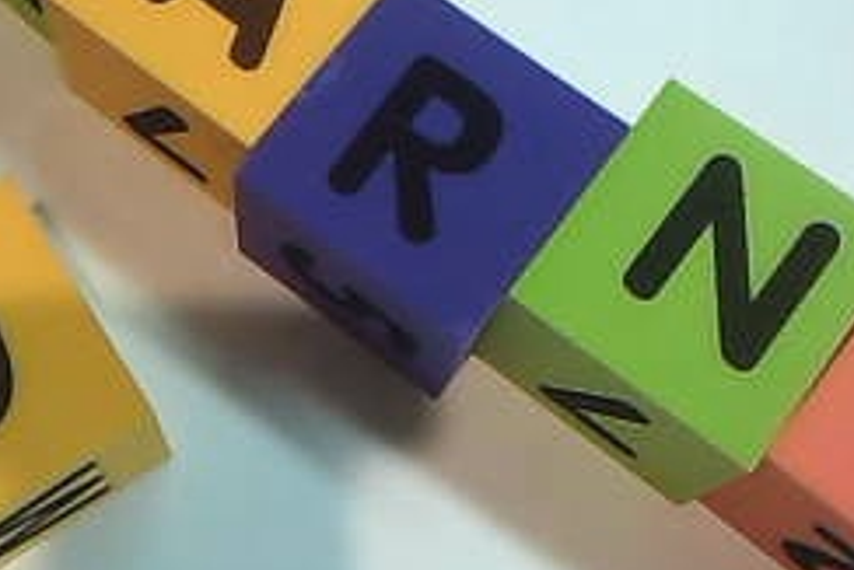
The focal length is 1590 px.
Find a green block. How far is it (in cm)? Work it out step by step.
Position in the image: (680, 312)
Endpoints: (571, 217), (813, 384)
Size in pixels = √((813 - 571)² + (384 - 217)²) = 294 px
Real size ≈ 4.3 cm
Depth = focal length × real size / size in pixels = 1590 × 4.3 / 294 = 23.3 cm
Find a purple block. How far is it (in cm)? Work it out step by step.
Position in the image: (407, 183)
Endpoints: (299, 97), (527, 259)
Size in pixels = √((527 - 299)² + (259 - 97)²) = 280 px
Real size ≈ 4.5 cm
Depth = focal length × real size / size in pixels = 1590 × 4.5 / 280 = 25.6 cm
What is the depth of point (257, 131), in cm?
25.4
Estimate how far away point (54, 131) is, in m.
0.324
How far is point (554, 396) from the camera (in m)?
0.283
